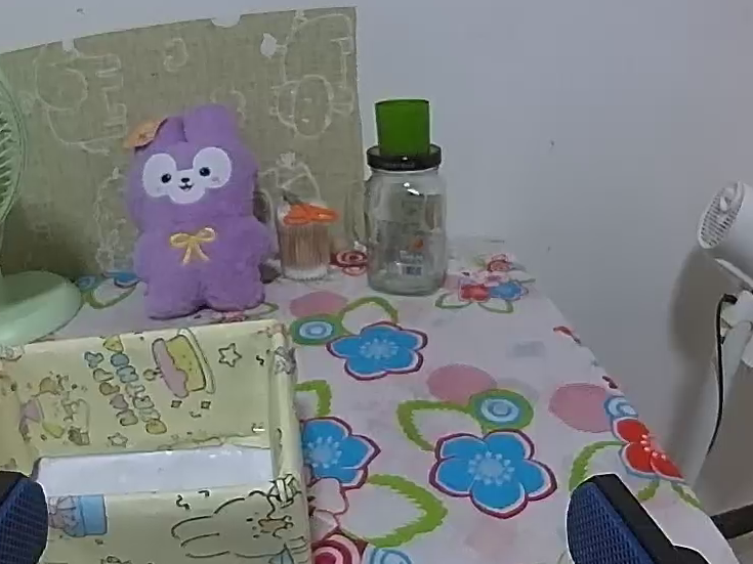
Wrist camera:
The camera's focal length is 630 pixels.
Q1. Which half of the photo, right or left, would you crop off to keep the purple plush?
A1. Right

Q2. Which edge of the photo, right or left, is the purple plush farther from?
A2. Right

